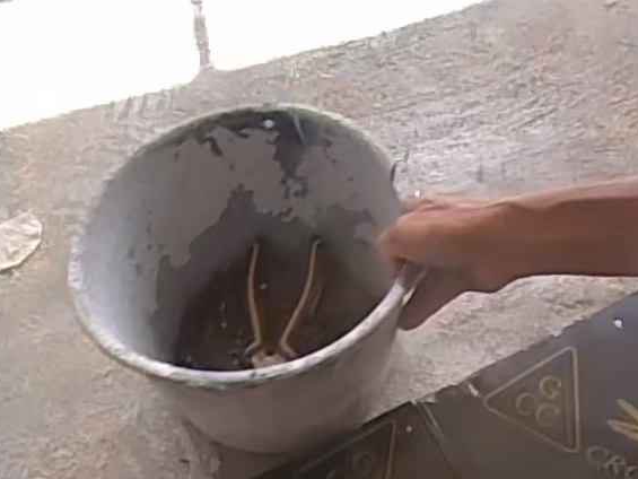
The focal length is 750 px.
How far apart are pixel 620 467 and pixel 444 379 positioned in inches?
7.10

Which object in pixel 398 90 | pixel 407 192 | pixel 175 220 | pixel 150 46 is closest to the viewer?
pixel 175 220

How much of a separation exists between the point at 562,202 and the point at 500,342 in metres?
0.261

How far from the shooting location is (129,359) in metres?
0.513

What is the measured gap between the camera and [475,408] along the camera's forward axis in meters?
0.599

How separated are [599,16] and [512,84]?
0.180 meters

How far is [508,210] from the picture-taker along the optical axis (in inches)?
19.49

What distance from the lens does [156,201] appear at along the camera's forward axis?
67.5 cm

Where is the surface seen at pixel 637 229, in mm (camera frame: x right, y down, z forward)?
(195, -6, 454)

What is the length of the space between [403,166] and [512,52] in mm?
240

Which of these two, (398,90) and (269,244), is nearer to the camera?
(269,244)

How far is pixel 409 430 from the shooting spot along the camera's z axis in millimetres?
597

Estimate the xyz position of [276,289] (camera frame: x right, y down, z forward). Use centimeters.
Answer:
(-4.2, 5.0, 73.7)

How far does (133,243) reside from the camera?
25.99 inches

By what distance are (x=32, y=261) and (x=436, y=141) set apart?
0.486 meters

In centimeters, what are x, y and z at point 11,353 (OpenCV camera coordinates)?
(-31.4, 11.6, 76.6)

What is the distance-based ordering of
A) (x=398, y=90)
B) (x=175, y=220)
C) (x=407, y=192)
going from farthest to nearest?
(x=398, y=90) → (x=407, y=192) → (x=175, y=220)

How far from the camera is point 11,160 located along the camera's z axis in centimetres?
95.2

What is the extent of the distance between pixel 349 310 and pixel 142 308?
191 millimetres

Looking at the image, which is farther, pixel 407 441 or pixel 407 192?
pixel 407 192

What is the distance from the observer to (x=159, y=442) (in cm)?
68.4

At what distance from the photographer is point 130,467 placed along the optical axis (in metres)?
0.674

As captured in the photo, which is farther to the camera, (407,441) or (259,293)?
(259,293)
